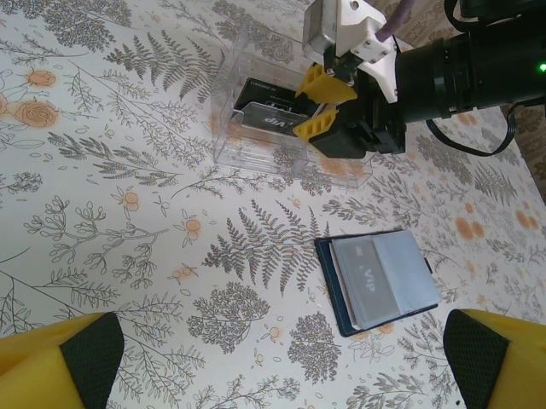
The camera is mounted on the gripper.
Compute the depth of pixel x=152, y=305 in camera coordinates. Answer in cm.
25.9
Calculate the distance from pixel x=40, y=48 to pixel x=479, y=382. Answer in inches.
15.5
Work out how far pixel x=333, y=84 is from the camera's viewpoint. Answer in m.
0.304
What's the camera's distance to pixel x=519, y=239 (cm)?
60.3
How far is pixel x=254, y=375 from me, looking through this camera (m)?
0.275
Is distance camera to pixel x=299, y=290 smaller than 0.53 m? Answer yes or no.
Yes
